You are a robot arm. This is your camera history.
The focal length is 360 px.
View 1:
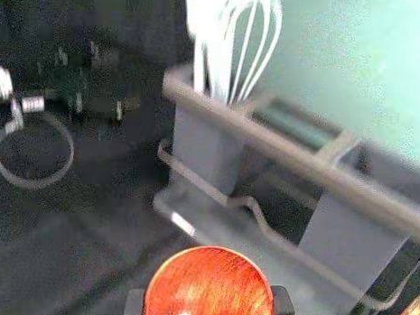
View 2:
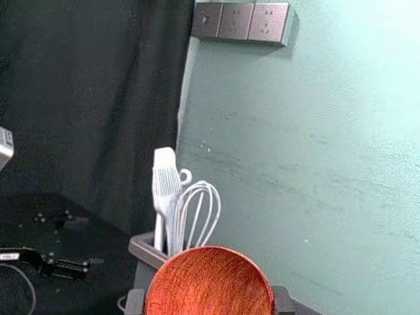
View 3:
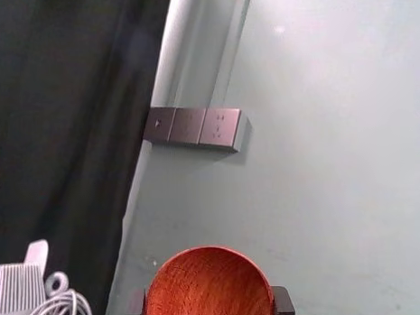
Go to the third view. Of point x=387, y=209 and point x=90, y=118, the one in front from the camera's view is point x=387, y=209.
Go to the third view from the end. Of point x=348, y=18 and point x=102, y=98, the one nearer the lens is point x=102, y=98.
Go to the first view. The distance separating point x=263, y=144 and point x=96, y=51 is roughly 0.258 metres.
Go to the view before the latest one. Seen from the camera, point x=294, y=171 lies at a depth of 0.855 metres.
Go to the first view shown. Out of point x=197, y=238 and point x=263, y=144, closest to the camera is point x=263, y=144.
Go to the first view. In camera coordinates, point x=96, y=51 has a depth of 0.415 metres.
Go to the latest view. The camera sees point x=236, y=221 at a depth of 0.752 metres.
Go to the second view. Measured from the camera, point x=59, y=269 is 0.405 metres away.
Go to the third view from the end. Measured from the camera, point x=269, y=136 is 0.258 metres away.
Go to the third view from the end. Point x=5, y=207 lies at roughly 0.373 metres from the camera.
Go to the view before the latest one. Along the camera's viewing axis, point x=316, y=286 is 0.836 metres out.
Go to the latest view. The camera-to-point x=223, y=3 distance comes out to 0.931 metres.
